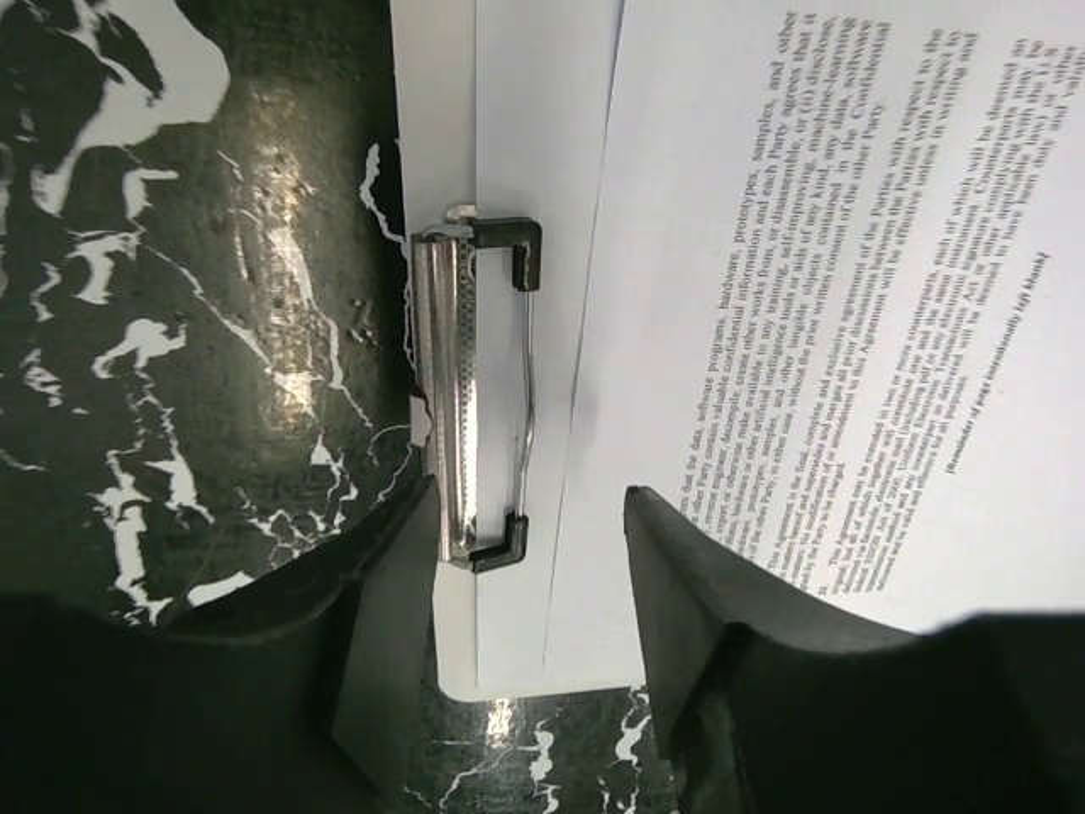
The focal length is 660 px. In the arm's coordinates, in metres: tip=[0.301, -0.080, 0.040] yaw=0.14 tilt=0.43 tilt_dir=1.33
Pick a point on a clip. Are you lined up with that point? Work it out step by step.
Clip: at (448, 390)
Going straight down, the gripper lands at: (520, 438)
Gap right in the image ≈ -0.018 m
Gap up in the image ≈ 0.016 m
Image right, in the arm's axes = (cos(yaw), sin(yaw)) = (cos(0.14), sin(0.14)) = (0.990, 0.140)
Image up, in the arm's axes = (-sin(yaw), cos(yaw)) = (-0.140, 0.990)
Move = gap right * image right + gap up * image up = -0.018 * (0.990, 0.140) + 0.016 * (-0.140, 0.990) = (-0.020, 0.013) m
New position = tip + move = (0.301, -0.080) + (-0.020, 0.013) = (0.281, -0.067) m
Distance to move = sqrt((-0.020)^2 + 0.013^2) = 0.024 m
Lined up (within 0.02 m)? 0.024 >= 0.02, so no
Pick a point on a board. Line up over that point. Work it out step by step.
Board: at (436, 128)
Going straight down, the gripper lands at: (520, 438)
Gap right in the image ≈ -0.018 m
Gap up in the image ≈ 0.075 m
Image right, in the arm's axes = (cos(yaw), sin(yaw)) = (cos(0.14), sin(0.14)) = (0.990, 0.140)
Image up, in the arm's axes = (-sin(yaw), cos(yaw)) = (-0.140, 0.990)
Move = gap right * image right + gap up * image up = -0.018 * (0.990, 0.140) + 0.075 * (-0.140, 0.990) = (-0.028, 0.072) m
New position = tip + move = (0.301, -0.080) + (-0.028, 0.072) = (0.273, -0.008) m
Distance to move = sqrt((-0.028)^2 + 0.072^2) = 0.077 m
Already lined up (within 0.02 m)? 0.077 >= 0.02, so no
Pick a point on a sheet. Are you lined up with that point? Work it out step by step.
Sheet: at (814, 272)
Going straight down, the gripper lands at: (520, 438)
Gap right in the image ≈ 0.073 m
Gap up in the image ≈ 0.043 m
Image right, in the arm's axes = (cos(yaw), sin(yaw)) = (cos(0.14), sin(0.14)) = (0.990, 0.140)
Image up, in the arm's axes = (-sin(yaw), cos(yaw)) = (-0.140, 0.990)
Move = gap right * image right + gap up * image up = 0.073 * (0.990, 0.140) + 0.043 * (-0.140, 0.990) = (0.066, 0.053) m
New position = tip + move = (0.301, -0.080) + (0.066, 0.053) = (0.367, -0.027) m
Distance to move = sqrt(0.066^2 + 0.053^2) = 0.085 m
Lined up (within 0.02 m)? 0.085 >= 0.02, so no
